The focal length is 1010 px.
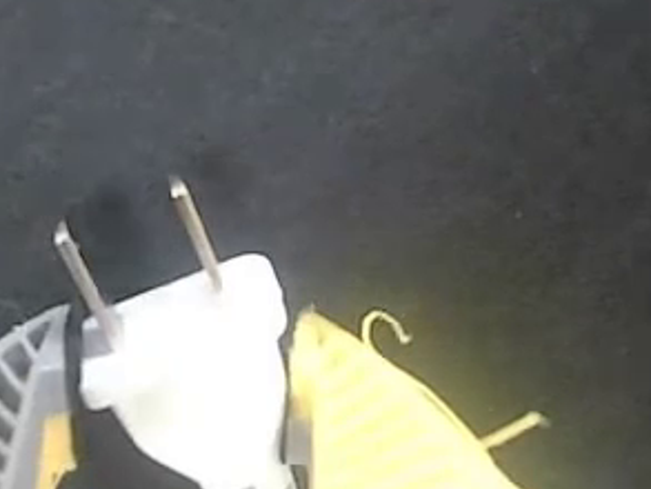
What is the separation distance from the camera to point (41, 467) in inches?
3.94

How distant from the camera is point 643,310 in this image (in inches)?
5.43

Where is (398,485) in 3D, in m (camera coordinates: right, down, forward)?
(0.007, 0.023, 0.100)

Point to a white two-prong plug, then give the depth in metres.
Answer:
(198,390), 0.121 metres

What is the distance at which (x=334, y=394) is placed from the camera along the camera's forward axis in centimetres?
11.4

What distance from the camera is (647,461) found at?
0.148 m

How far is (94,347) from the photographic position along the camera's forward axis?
0.118 meters

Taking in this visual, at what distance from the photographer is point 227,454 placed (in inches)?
4.89

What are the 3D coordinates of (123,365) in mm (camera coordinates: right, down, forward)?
(-24, 14, 119)

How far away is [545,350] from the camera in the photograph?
5.48 inches

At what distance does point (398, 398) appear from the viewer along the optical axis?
0.113 meters
